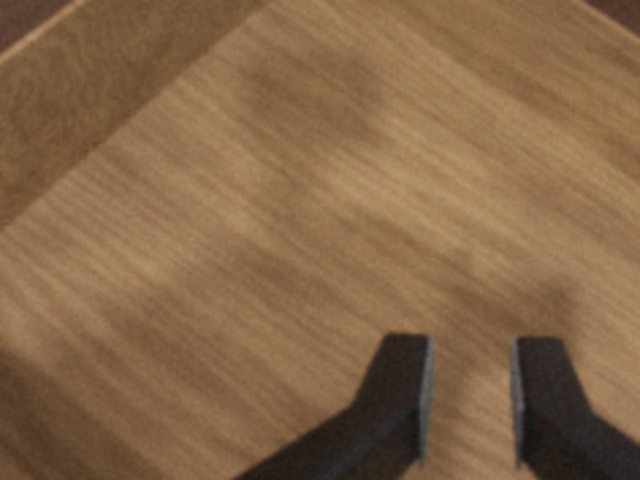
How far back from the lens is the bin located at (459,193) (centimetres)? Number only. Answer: 26.2
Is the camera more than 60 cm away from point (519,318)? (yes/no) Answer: no
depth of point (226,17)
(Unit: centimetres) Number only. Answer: 27.5
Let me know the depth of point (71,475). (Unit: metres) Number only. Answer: 0.230
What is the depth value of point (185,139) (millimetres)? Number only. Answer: 268
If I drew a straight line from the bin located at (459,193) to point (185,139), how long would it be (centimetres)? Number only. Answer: 9.8
